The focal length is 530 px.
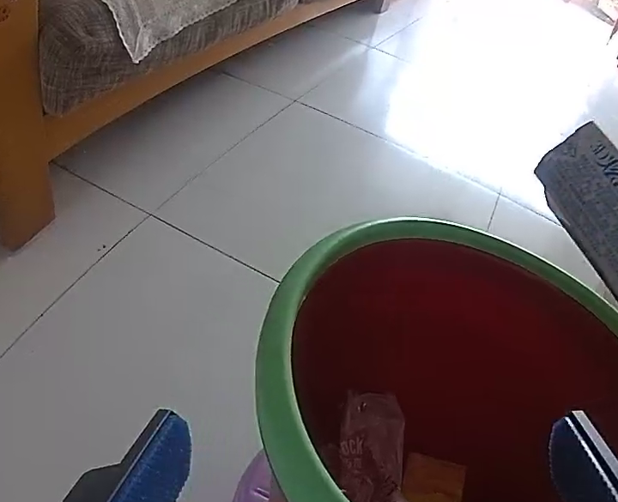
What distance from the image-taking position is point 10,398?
2.141 feet

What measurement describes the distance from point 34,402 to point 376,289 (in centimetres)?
57.3

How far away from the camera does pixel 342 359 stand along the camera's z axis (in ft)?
1.198

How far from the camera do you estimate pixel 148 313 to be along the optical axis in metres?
0.811

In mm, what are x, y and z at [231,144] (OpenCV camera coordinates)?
(-179, -242, 1183)

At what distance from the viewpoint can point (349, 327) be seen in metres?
0.350

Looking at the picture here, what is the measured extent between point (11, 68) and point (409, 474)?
742 millimetres

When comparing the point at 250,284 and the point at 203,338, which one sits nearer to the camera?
the point at 203,338

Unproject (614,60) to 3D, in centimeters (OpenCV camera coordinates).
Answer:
(187.7, -123.8, 276.1)

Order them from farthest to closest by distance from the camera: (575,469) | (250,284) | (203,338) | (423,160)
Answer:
(423,160)
(250,284)
(203,338)
(575,469)

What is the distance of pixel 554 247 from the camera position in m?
1.164

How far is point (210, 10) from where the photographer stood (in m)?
0.995

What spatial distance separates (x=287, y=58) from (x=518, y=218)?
863 mm

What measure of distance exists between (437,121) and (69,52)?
1.076m

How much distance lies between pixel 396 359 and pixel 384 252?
11.4cm

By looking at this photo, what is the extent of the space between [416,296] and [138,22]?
2.360ft

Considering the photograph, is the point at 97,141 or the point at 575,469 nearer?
the point at 575,469

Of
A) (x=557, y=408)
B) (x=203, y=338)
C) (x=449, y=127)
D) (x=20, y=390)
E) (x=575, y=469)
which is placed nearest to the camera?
(x=575, y=469)

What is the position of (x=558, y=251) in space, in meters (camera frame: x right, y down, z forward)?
(0.589, -0.003, 1.155)

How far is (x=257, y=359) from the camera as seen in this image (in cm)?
23.7

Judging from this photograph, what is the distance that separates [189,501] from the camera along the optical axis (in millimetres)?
612

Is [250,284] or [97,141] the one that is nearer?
[250,284]

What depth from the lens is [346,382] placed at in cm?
38.9
